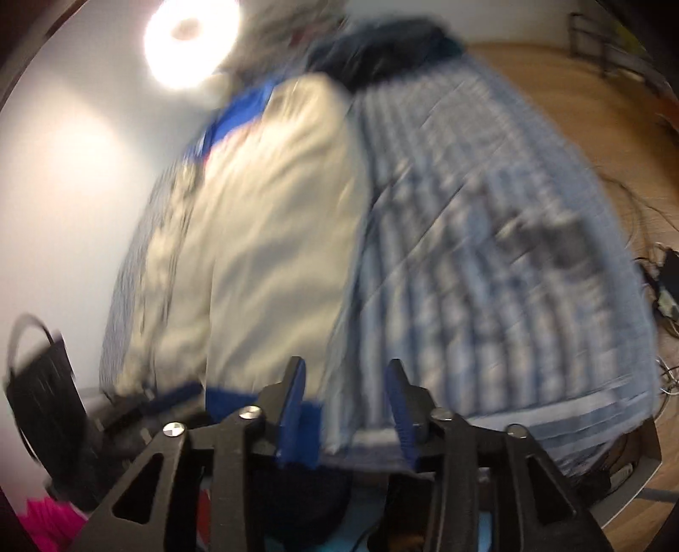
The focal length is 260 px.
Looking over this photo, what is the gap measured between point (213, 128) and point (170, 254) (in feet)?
1.445

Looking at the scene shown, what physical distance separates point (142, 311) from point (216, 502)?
0.432 m

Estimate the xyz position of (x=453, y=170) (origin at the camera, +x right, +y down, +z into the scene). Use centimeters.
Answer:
(10.6, -11.6, 21.1)

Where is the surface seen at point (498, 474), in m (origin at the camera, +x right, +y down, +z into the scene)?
(0.046, 0.053, 0.053)

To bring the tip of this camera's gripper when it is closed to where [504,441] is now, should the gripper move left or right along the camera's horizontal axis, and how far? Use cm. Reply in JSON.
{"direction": "right", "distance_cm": 4.8}

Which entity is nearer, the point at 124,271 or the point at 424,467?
the point at 424,467

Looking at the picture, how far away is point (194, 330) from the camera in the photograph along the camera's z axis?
0.866ft

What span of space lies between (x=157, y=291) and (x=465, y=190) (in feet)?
1.400

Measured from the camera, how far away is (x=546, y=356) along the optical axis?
131mm

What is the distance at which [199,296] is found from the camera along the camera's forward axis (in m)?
0.279

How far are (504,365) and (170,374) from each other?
33.7cm

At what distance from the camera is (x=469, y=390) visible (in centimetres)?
15.1

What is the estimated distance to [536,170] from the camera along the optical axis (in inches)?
6.69

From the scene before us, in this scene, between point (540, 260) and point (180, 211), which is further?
point (180, 211)

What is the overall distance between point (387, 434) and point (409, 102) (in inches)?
14.92

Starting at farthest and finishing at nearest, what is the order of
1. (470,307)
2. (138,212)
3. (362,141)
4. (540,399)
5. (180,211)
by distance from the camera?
(138,212) > (180,211) > (362,141) > (470,307) > (540,399)

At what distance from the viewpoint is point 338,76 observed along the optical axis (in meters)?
0.335

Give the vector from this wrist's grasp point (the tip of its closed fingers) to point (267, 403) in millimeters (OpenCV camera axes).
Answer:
(-26, 1, -47)

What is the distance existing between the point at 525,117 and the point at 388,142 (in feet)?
0.562

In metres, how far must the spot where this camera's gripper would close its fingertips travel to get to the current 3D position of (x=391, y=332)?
0.074

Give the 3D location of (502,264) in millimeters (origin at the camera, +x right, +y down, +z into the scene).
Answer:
(120, -22, 168)

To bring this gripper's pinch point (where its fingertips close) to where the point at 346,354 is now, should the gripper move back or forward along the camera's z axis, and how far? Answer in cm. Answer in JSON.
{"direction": "forward", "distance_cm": 7.4}

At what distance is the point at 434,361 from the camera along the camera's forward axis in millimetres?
171

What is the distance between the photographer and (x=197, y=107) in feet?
2.685

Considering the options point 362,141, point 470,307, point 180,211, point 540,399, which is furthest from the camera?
point 180,211

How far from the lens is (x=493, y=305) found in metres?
0.162

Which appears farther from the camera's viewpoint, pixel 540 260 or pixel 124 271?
pixel 124 271
